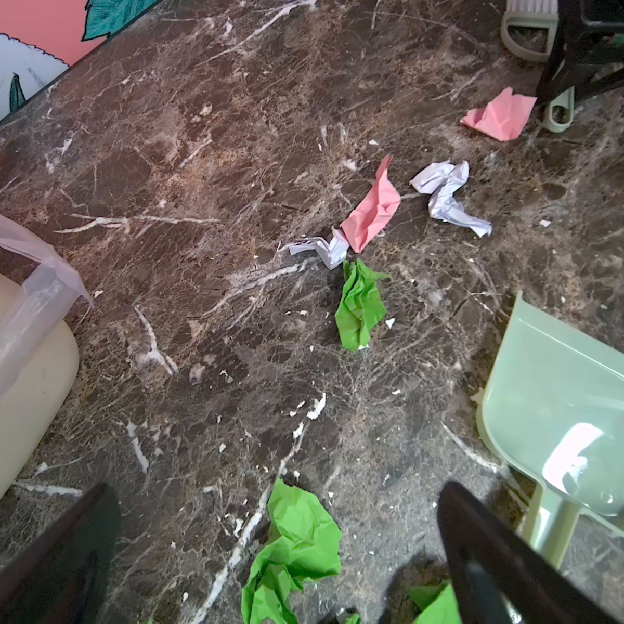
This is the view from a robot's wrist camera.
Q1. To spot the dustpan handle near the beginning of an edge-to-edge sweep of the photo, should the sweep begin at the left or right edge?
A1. right

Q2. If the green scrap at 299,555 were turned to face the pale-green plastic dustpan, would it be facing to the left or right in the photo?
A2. right

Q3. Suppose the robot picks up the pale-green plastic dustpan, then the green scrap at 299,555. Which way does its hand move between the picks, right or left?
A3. left

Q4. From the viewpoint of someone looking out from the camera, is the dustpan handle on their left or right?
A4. right

